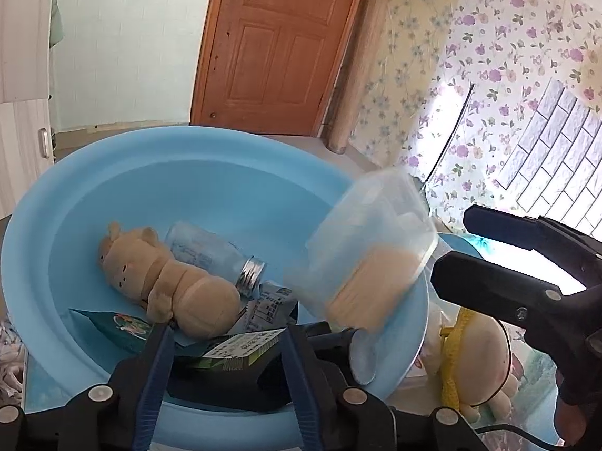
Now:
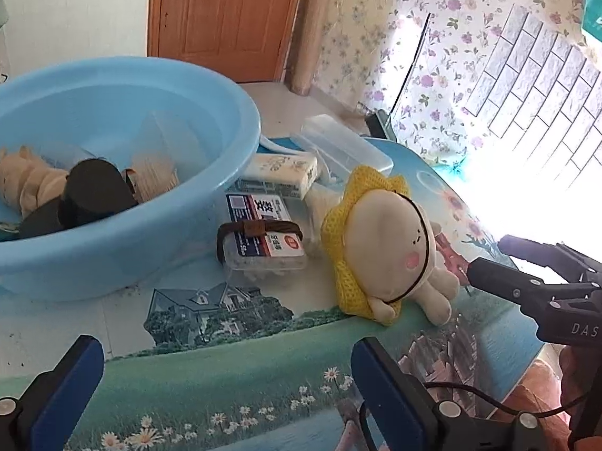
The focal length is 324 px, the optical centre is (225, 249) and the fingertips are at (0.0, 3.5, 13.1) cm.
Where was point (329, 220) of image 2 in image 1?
[451, 346]
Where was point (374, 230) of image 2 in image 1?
[480, 353]
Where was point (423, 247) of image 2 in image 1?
[507, 364]
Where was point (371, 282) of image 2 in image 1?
[467, 393]
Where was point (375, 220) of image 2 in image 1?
[482, 345]
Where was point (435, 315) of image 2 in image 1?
[500, 411]
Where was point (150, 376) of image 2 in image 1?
out of view
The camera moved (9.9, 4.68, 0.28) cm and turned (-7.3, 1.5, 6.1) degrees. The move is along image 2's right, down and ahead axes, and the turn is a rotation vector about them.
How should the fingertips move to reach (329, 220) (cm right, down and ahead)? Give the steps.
Same point in image 1: (451, 346)
Lens distortion: too large to triangulate
Depth by eye ≈ 19.3 cm
Right of the camera ≈ 6.4 cm
Down from the camera ≈ -1.8 cm
From the fingertips = (right, down, depth) − fingertips = (6.4, -1.8, 19.3) − (0.0, 3.5, 13.1) = (6.4, -5.3, 6.2) cm
Between the fingers? no
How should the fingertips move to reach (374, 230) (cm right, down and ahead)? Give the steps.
Same point in image 1: (480, 353)
Lens distortion: too large to triangulate
Depth by eye ≈ 18.8 cm
Right of the camera ≈ 9.3 cm
Down from the camera ≈ -1.2 cm
From the fingertips = (right, down, depth) − fingertips = (9.3, -1.2, 18.8) − (0.0, 3.5, 13.1) = (9.3, -4.7, 5.7) cm
Between the fingers? no
